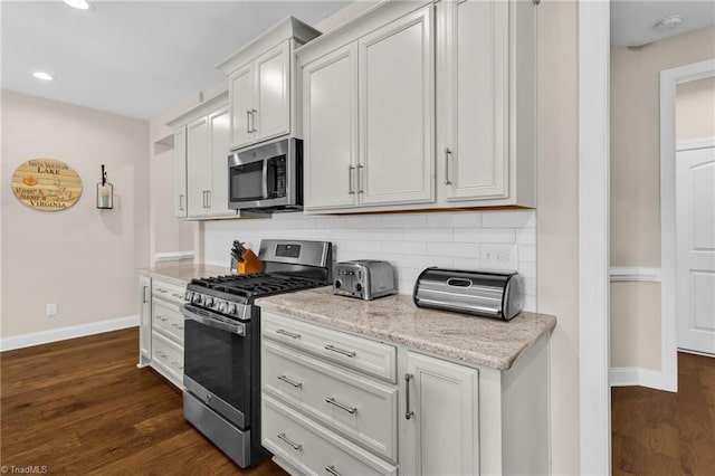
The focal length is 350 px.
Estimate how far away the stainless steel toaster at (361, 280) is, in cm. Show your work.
Edges: (333, 280), (396, 280)
Actual size ~ 34.4 cm
Apparent size = 396 - 333 = 63 px
Depth = focal length * actual size / apparent size = 350 * 34.4 / 63 = 191.1 cm
